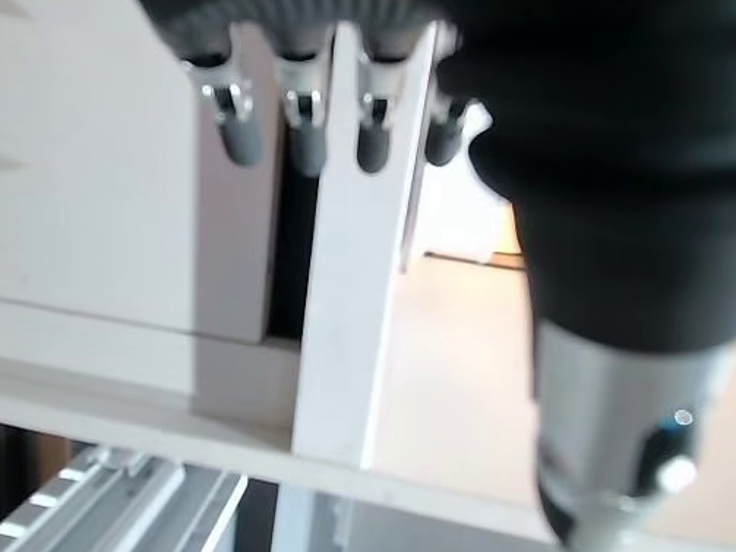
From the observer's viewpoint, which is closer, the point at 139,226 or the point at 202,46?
the point at 202,46

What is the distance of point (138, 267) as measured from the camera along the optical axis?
11.78 inches

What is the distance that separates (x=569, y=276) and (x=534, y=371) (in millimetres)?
22

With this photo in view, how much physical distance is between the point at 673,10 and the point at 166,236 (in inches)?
11.61

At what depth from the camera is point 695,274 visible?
2.12 inches

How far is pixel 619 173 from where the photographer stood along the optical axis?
2.07 inches

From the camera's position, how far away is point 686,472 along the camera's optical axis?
7.0cm

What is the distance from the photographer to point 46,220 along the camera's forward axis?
30.0cm

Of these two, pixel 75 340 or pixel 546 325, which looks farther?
pixel 75 340

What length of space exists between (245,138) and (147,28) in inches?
6.81

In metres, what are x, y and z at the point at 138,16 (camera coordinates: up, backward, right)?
(0.149, -0.272, -0.133)

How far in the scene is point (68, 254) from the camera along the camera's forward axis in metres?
0.303

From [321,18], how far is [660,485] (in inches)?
3.46

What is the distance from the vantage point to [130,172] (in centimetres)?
28.8

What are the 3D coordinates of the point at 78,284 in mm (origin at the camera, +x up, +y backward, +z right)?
(-6, -306, -195)

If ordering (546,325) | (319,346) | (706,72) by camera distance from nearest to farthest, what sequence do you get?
(706,72)
(546,325)
(319,346)

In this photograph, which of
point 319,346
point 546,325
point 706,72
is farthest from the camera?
point 319,346

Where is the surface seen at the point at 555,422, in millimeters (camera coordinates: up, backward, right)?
(-24, -74, 30)

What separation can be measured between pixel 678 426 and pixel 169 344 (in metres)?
0.301

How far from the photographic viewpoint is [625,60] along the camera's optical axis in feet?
0.153

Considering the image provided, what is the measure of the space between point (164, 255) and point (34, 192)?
0.094 m

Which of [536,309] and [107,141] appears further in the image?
[107,141]

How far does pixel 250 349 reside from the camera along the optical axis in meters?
0.298
